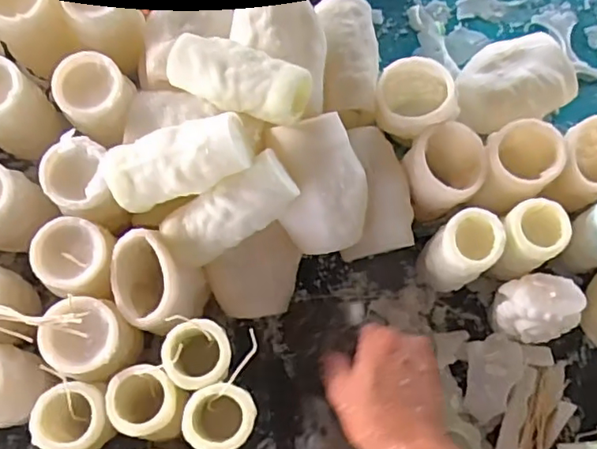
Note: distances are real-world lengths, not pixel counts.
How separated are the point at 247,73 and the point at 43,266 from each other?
22.2 centimetres

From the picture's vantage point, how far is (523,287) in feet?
1.576

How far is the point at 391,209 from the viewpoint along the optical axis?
526mm

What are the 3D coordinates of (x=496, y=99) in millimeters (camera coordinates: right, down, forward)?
(189, -119, 556)

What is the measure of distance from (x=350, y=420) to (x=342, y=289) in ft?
0.507

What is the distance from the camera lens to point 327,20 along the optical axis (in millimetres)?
540

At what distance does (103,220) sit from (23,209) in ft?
0.226

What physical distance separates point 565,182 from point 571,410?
0.679 feet

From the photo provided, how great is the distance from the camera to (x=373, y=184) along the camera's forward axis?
20.43 inches

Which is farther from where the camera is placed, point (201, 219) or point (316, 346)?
point (316, 346)

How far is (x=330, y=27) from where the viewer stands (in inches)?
20.90

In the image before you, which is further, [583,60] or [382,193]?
[583,60]

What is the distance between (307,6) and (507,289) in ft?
0.989

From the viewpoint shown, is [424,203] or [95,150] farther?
[424,203]

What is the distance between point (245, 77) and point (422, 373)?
26.7 centimetres

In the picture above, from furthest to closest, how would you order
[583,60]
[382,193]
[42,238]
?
[583,60], [382,193], [42,238]

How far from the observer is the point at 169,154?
44.6 centimetres

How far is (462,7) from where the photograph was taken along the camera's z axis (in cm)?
63.8

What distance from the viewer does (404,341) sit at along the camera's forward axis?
45.1cm

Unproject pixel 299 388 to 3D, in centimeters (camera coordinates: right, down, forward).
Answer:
(0.1, 15.0, 53.2)

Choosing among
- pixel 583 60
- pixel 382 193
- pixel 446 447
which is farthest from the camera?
pixel 583 60

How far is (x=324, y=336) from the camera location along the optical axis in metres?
0.520

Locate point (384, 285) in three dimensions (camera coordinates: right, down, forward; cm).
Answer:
(8.4, 6.0, 56.6)
